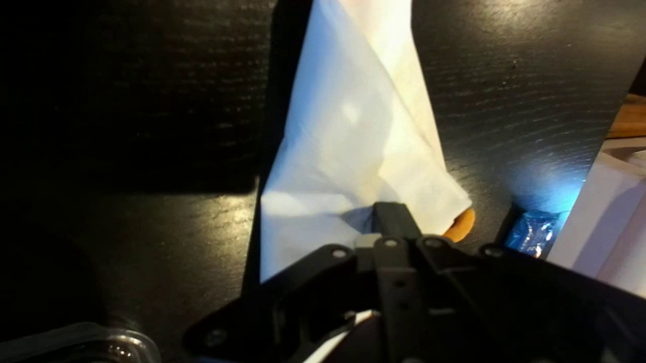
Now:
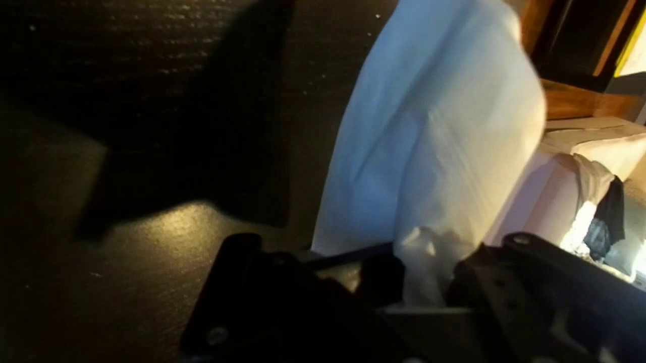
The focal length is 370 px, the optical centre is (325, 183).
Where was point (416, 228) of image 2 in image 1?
moved
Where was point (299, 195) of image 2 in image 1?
hidden
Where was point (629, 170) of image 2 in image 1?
out of view
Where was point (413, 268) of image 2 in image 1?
on the gripper
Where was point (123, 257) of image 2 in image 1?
hidden
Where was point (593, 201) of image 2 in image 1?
out of view
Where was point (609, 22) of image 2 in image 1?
out of view
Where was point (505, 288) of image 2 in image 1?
on the gripper
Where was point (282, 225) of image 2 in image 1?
hidden
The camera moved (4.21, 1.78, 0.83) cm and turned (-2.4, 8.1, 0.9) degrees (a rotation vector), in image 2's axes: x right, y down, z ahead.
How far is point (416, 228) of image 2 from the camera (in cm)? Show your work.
Same point in image 1: it moved, so can't triangulate
Depth ≈ 11.4 cm
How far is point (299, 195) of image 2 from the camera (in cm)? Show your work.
Same point in image 1: hidden, so can't triangulate
Depth ≈ 22.7 cm
